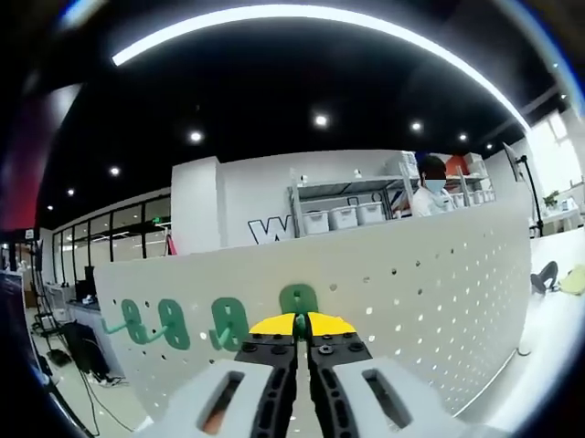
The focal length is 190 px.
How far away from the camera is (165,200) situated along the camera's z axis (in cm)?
291.3

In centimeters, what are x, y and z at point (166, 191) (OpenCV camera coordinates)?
(-236.6, -58.2, 288.8)

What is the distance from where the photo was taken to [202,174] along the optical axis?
92.09 inches

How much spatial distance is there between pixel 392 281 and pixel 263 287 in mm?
98

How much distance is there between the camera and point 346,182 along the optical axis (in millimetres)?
2233

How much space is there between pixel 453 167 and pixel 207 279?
486.3 centimetres

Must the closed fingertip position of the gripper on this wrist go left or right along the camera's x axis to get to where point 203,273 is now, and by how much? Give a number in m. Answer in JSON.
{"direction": "left", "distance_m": 0.065}

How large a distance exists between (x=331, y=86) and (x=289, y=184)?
150.6cm

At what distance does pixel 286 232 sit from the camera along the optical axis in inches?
102.46

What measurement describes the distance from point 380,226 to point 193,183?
2672 mm

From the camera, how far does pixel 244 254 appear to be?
12.9 cm

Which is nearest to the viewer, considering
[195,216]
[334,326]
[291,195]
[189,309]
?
[334,326]

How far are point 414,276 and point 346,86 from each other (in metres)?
2.627

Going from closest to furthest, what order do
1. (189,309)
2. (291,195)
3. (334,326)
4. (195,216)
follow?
(334,326), (189,309), (195,216), (291,195)

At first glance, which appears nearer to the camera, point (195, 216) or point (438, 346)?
point (438, 346)

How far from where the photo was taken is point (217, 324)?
11.9cm

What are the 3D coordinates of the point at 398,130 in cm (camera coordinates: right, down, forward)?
(177.8, -163.3, 279.8)

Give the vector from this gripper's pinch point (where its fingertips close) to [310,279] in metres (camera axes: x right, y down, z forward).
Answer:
(0.011, -0.011, 0.005)

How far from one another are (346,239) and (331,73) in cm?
246.0

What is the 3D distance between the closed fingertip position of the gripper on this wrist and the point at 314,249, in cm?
3.6

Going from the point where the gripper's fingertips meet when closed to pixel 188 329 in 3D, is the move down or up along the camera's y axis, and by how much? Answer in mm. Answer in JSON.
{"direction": "down", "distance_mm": 32}

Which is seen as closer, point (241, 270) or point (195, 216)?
point (241, 270)

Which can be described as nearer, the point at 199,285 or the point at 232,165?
the point at 199,285

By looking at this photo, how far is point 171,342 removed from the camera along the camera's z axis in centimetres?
11.2

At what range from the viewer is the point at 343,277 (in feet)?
0.431

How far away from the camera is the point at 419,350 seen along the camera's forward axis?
125 mm

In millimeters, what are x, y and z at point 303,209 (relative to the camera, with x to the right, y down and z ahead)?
(89, -191, 2656)
